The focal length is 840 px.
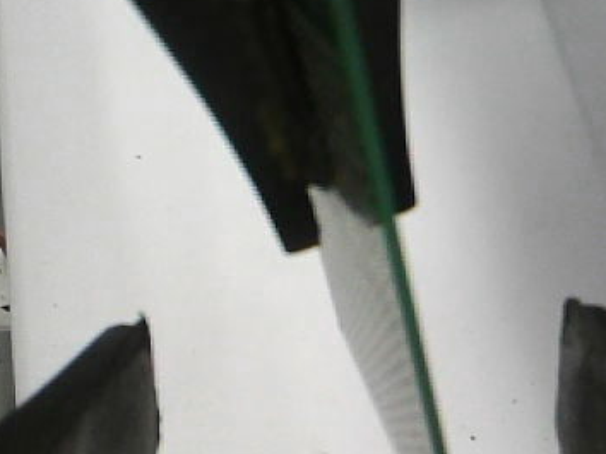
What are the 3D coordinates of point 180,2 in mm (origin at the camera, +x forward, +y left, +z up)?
(83, 12, 22)

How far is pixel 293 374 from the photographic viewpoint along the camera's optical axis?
0.323 m

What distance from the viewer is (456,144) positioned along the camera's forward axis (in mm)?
343

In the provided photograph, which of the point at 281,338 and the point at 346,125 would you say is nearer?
the point at 346,125

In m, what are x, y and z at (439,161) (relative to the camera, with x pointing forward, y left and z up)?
(0.342, -0.056, 0.026)

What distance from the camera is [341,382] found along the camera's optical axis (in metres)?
0.320

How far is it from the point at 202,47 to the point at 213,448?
252mm

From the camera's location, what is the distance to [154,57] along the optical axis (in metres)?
0.371

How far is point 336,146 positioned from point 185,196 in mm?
261

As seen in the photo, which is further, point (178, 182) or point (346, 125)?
point (178, 182)

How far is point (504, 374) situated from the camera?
31.4 cm

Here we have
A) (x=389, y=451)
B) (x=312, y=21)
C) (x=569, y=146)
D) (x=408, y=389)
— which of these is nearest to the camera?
(x=312, y=21)

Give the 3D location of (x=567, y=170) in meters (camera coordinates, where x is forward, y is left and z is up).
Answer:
(0.334, -0.106, 0.023)

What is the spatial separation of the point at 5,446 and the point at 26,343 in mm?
264

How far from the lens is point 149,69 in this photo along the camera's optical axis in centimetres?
37.0

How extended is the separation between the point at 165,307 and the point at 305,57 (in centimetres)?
25.6

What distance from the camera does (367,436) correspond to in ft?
1.026

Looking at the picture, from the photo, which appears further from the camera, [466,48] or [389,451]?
[466,48]

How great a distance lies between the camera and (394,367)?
11.3 centimetres

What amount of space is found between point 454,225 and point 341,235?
224mm

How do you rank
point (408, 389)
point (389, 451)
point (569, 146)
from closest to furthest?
point (408, 389) → point (389, 451) → point (569, 146)

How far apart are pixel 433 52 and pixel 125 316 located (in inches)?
6.60

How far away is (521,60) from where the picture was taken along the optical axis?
1.152 feet
